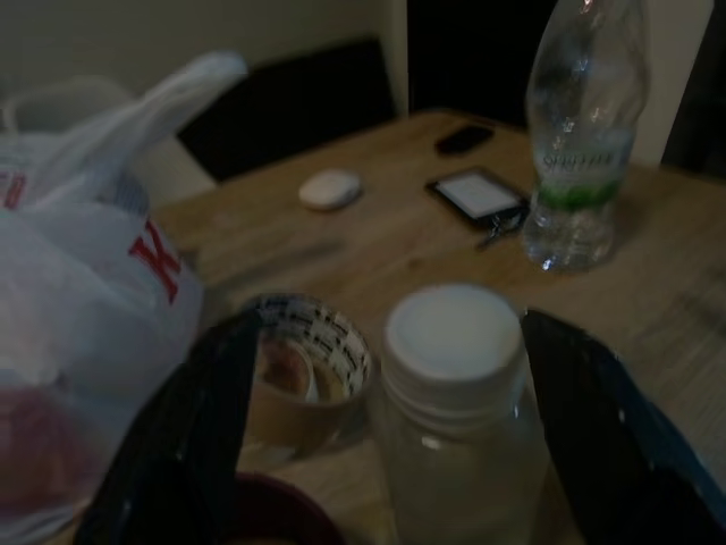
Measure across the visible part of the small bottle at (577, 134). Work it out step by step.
Physical size ≈ 6.2 cm
Edges: (531, 133), (634, 136)
Size in pixels = √((634 − 531)² + (136 − 133)²) = 103 px
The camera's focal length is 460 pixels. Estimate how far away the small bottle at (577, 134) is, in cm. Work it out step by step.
Distance from the camera = focal length × physical size ÷ size in pixels = 460 × 6.2 ÷ 103 = 27.7 cm
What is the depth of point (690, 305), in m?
0.297
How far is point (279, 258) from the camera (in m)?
0.393
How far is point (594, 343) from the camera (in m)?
0.085
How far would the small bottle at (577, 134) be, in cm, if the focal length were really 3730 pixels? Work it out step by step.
Distance from the camera = focal length × physical size ÷ size in pixels = 3730 × 6.2 ÷ 103 = 224.5 cm
